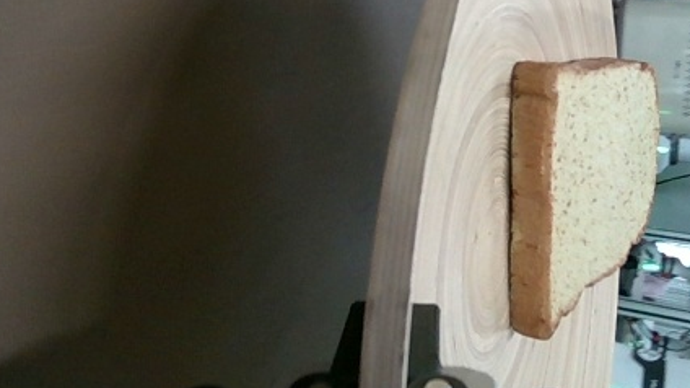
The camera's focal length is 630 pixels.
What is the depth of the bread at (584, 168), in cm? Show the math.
Real size ≈ 9.7 cm
Edge pixels: (584, 61), (584, 289)
Size in pixels = 289 − 61 = 228 px
Depth = focal length × real size ÷ size in pixels = 630 × 9.7 ÷ 228 = 26.8 cm
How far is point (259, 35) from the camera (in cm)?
20.4
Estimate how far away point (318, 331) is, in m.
0.255
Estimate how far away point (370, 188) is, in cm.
28.9
